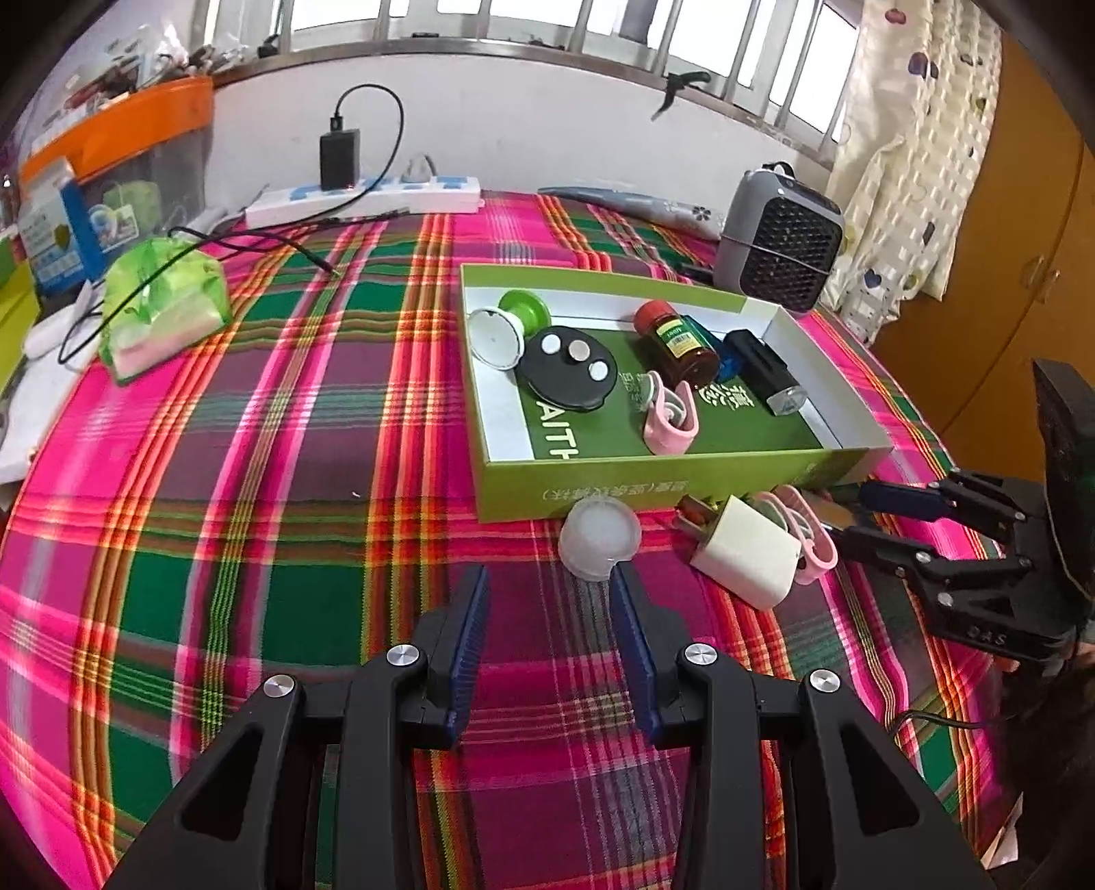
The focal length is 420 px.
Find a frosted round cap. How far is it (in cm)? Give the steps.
Position in the image: (602, 532)
Opposite edges: (580, 578), (619, 500)
Apparent size = sqrt((619 - 580)^2 + (578 - 500)^2) = 87 px
Physical size: about 3.1 cm
Depth = focal length * physical size / apparent size = 420 * 3.1 / 87 = 15.0 cm
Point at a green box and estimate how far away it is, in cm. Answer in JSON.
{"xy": [575, 298], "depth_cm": 24.4}
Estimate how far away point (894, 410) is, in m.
0.29
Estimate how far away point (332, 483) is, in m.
0.15
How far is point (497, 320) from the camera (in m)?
0.19
